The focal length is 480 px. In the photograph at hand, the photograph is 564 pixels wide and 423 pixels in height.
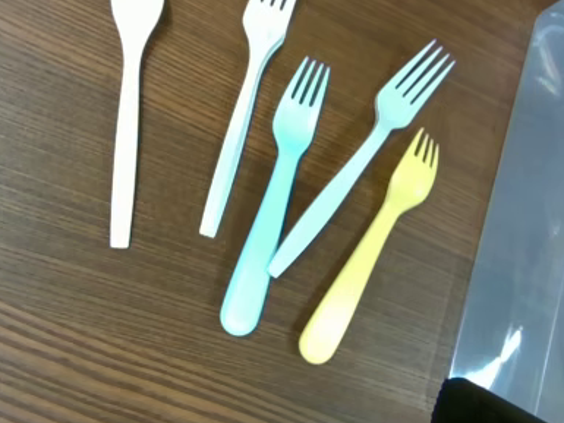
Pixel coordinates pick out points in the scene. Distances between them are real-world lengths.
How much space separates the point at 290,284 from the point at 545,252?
0.188 metres

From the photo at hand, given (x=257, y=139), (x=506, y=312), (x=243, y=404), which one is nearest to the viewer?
(x=243, y=404)

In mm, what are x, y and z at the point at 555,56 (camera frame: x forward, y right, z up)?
(371, 192, 110)

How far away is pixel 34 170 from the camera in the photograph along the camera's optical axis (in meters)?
0.226

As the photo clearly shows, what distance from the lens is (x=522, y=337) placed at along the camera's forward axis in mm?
332

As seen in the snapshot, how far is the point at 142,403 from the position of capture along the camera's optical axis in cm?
23.4

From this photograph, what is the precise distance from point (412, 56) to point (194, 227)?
18.3 cm

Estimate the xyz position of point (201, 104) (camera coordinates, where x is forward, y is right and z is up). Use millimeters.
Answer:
(265, -45, 60)

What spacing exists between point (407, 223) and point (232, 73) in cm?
14.1

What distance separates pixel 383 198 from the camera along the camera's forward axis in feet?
0.993

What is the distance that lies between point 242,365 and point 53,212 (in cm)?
12.9

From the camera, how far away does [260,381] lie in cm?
25.9

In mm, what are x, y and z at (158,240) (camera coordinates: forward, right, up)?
(247, -66, -16)

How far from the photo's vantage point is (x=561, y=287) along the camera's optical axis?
1.145 ft

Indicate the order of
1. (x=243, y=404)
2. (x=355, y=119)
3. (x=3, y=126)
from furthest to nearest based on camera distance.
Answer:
(x=355, y=119) > (x=243, y=404) > (x=3, y=126)

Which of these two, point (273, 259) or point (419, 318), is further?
point (419, 318)

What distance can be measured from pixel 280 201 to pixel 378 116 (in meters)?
0.088

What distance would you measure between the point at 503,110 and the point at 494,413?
1.007ft

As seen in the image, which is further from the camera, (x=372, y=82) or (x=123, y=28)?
(x=372, y=82)

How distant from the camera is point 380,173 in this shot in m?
0.304

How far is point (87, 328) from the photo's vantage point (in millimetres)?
228

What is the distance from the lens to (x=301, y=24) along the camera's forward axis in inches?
11.62
